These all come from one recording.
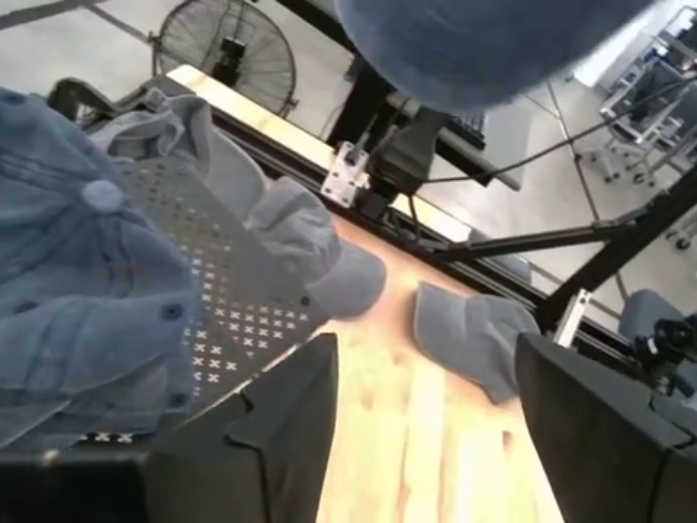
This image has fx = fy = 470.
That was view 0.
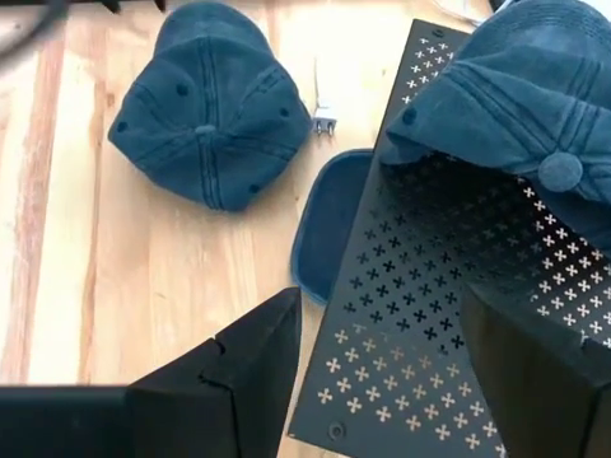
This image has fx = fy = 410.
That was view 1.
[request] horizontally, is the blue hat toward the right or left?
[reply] right
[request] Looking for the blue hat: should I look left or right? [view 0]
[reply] left
